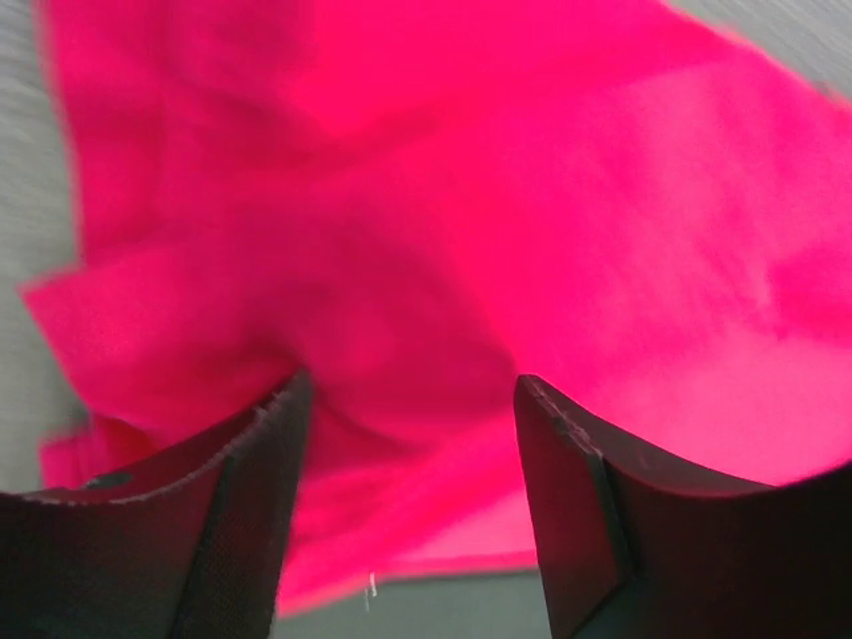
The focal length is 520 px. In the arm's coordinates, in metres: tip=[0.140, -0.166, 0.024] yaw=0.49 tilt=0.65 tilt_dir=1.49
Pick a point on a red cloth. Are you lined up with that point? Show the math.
Red cloth: at (424, 203)
Going straight down, the gripper lands at: (405, 375)
Error right in the image ≈ 0.006 m
Error up in the image ≈ 0.050 m
Image right, in the arm's axes = (cos(yaw), sin(yaw)) = (cos(0.49), sin(0.49)) = (0.882, 0.471)
Image up, in the arm's axes = (-sin(yaw), cos(yaw)) = (-0.471, 0.882)
Move = error right × image right + error up × image up = 0.006 × (0.882, 0.471) + 0.050 × (-0.471, 0.882) = (-0.018, 0.047) m
New position = tip + move = (0.140, -0.166) + (-0.018, 0.047) = (0.122, -0.119) m
Length of the move = √((-0.018)² + 0.047²) = 0.050 m
Lined up (within 0.02 m)? 0.050 ≥ 0.02, so no
